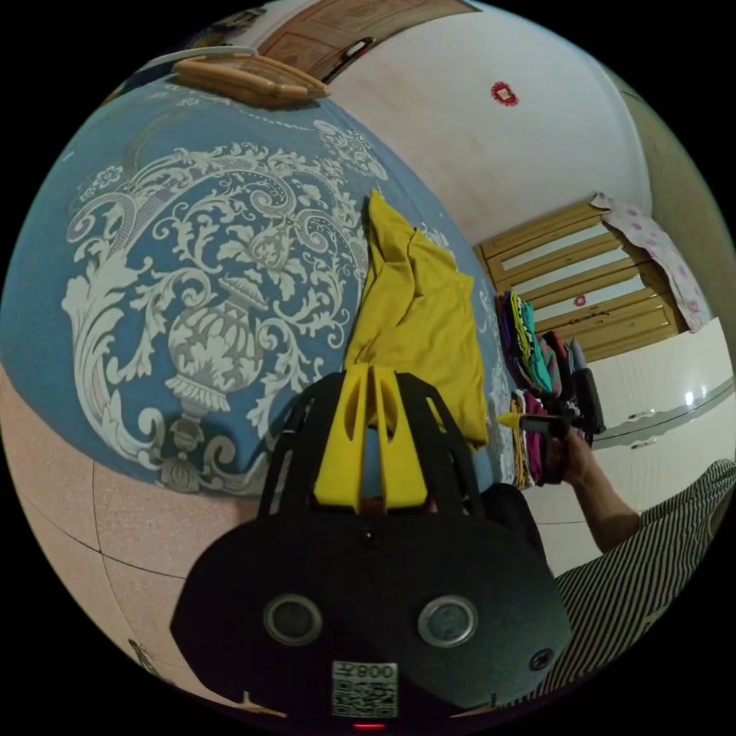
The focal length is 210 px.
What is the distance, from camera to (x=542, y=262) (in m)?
2.313

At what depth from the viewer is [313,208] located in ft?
1.090

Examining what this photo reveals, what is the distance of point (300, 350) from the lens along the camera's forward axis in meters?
0.263

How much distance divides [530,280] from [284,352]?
3516mm

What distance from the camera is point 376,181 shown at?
54.4 cm

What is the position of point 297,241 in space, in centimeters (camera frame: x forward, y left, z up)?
(29.2, 11.7, 21.0)

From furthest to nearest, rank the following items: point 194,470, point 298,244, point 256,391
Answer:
point 298,244, point 256,391, point 194,470

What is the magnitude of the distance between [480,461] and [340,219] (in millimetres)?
755

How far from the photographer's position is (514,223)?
2589mm

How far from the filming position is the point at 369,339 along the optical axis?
0.340m

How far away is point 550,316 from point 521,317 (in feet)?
5.389

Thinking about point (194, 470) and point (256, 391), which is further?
point (256, 391)

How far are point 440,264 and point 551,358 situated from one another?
158.6 cm

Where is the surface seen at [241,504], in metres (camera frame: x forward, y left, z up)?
(0.180, 0.139, -0.138)

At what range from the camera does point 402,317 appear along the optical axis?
405 millimetres

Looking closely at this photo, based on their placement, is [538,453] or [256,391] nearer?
[256,391]

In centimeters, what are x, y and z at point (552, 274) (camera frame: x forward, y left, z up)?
(218.7, -252.0, 140.0)

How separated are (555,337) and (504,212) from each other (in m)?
2.462

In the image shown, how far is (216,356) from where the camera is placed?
18.6cm

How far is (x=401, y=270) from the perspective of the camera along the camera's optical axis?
0.414m

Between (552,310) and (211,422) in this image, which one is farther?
(552,310)

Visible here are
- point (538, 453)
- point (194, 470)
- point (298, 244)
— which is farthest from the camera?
point (538, 453)

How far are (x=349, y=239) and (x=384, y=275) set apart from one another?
0.105 meters
